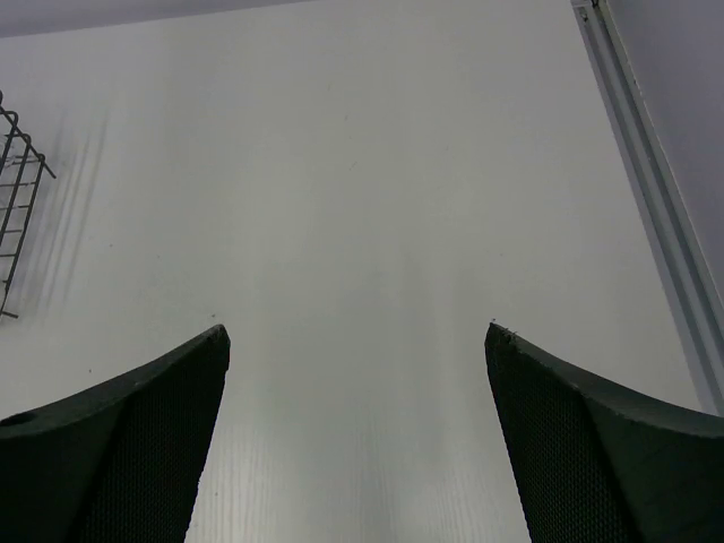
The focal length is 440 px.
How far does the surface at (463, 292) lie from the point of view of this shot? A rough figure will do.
Approximately 427 mm.
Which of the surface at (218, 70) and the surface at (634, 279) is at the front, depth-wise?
Going with the surface at (634, 279).
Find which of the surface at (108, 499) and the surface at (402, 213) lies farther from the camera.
I think the surface at (402, 213).
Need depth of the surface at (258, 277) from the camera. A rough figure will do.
Roughly 453 mm from the viewpoint.
